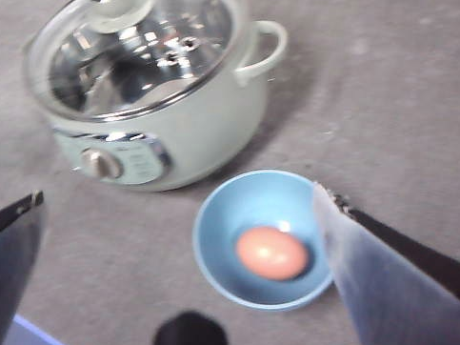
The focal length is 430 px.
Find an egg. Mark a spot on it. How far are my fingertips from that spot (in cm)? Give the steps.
Where the fingertips would meet: at (183, 202), depth ≈ 13.4 cm
Egg: at (273, 251), depth ≈ 35.4 cm
Forward = object depth - fingertip depth = 35.4 - 13.4 = 22.0 cm
Right of the fingertips ≈ 7.4 cm
Down from the fingertips ≈ 8.2 cm
Total distance = sqrt(forward^2 + right^2 + down^2) = sqrt(22.0^2 + 7.4^2 + 8.2^2) = 24.6 cm
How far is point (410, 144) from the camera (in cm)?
42.7
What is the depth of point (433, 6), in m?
0.54
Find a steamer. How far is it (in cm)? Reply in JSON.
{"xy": [187, 131], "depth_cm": 38.7}
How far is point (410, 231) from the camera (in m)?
0.37
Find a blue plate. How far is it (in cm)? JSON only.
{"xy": [216, 273], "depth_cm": 35.1}
